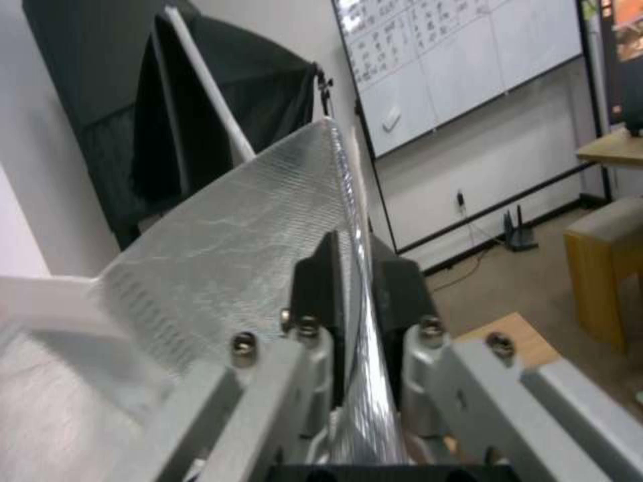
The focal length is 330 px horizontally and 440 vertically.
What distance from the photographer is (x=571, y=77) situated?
8.150 ft

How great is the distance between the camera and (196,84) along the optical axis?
42.12 inches

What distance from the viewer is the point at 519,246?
98.95 inches

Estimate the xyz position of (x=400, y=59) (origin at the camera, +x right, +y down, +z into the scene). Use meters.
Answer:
(0.524, -0.945, 2.206)

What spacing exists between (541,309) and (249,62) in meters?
1.855

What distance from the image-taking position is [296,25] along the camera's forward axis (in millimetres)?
2361

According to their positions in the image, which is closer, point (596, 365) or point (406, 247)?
point (596, 365)

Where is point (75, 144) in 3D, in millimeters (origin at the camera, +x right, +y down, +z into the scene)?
(-624, -189, 811)

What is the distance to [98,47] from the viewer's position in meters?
0.807

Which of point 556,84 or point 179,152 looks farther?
point 556,84

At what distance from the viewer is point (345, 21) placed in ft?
7.140

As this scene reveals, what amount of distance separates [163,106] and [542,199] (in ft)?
9.364

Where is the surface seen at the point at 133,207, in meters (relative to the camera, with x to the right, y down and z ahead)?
(-0.451, -0.067, 0.769)

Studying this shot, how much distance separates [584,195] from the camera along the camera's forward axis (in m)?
2.630

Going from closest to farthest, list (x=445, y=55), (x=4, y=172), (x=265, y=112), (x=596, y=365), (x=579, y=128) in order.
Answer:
(x=4, y=172) → (x=265, y=112) → (x=596, y=365) → (x=445, y=55) → (x=579, y=128)

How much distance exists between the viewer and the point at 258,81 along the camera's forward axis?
43.71 inches

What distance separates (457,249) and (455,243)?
1.93 inches

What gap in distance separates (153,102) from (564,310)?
2.105 m

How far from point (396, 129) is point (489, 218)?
1.087 m

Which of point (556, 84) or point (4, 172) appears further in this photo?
point (556, 84)

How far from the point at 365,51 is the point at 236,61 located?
1380 mm

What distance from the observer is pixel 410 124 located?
228.8 cm

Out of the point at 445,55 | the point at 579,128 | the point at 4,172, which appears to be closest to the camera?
the point at 4,172
